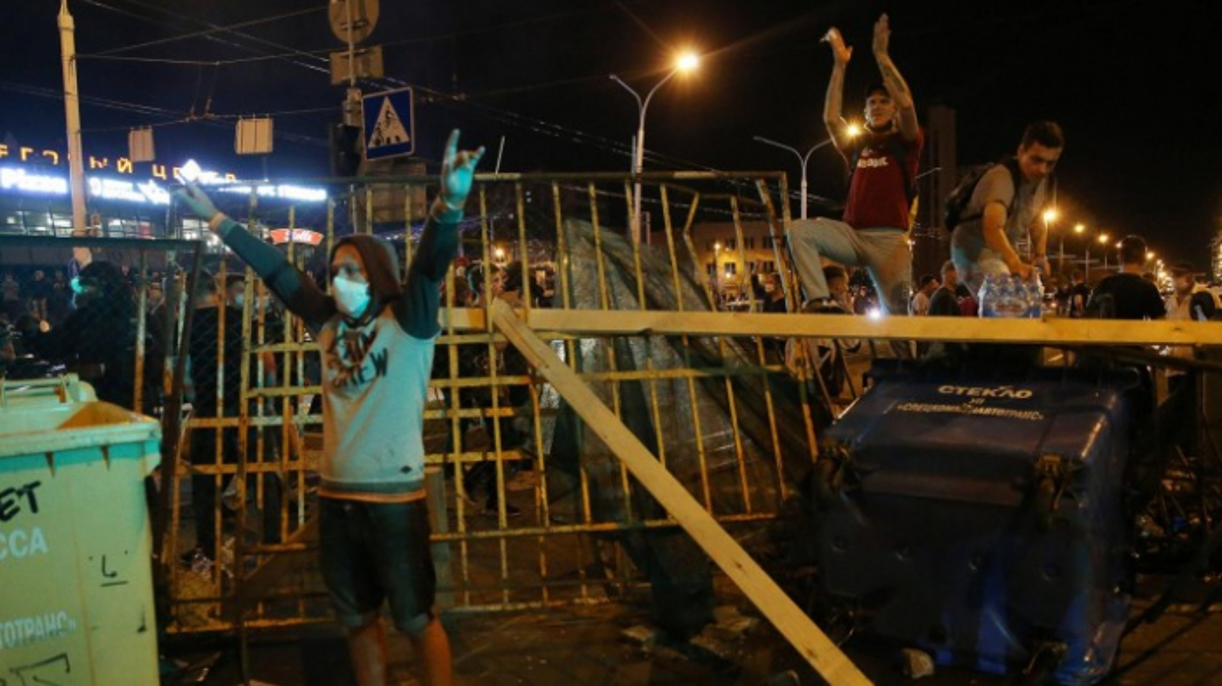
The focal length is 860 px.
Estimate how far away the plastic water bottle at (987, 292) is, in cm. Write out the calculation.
Opposite edges: (987, 274), (983, 317)
Real span: about 23.3 cm
Span in pixels = sqrt((987 - 983)^2 + (317 - 274)^2) = 43 px
Depth = focal length * real span / span in pixels = 860 * 23.3 / 43 = 466.0 cm
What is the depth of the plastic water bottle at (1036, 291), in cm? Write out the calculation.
Opposite edges: (1033, 271), (1038, 318)
Real span: about 24.5 cm
Span in pixels = sqrt((1038 - 1033)^2 + (318 - 271)^2) = 47 px
Depth = focal length * real span / span in pixels = 860 * 24.5 / 47 = 448.3 cm
